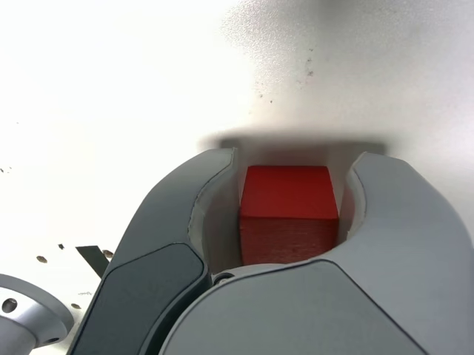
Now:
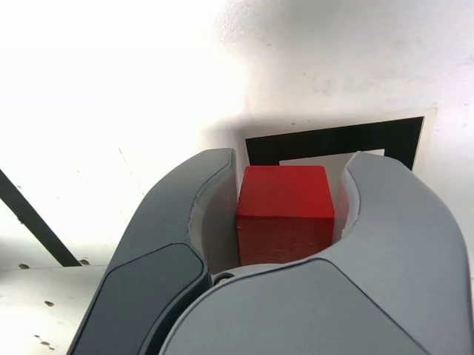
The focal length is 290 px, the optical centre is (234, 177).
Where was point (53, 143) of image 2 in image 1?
hidden
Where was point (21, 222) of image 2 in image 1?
hidden
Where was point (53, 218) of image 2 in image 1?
hidden
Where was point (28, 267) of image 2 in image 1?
hidden
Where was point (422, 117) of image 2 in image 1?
out of view
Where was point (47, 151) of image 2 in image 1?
hidden
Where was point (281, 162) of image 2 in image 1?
hidden
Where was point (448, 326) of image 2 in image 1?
on the gripper
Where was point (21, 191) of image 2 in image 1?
hidden
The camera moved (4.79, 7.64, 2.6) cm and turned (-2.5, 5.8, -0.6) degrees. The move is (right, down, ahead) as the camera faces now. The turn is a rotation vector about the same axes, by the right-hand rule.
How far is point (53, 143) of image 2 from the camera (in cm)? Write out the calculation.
Match in image 1: hidden, so can't triangulate
Depth by eye: about 18.2 cm
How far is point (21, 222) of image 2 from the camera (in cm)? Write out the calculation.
Match in image 1: hidden, so can't triangulate
Depth by eye: about 23.1 cm
